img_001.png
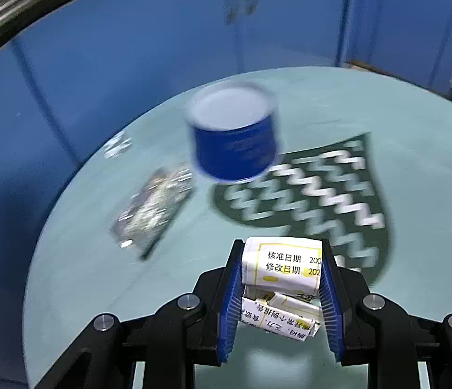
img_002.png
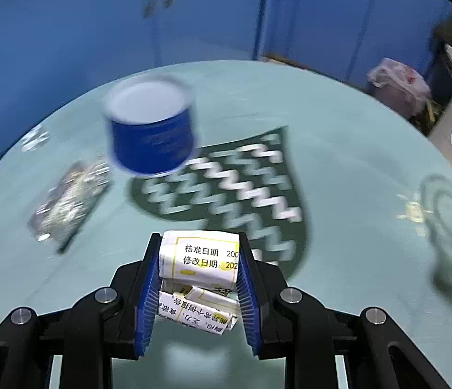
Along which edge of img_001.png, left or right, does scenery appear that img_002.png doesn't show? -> left
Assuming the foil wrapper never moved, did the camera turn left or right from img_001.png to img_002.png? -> right
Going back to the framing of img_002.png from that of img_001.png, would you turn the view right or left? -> right
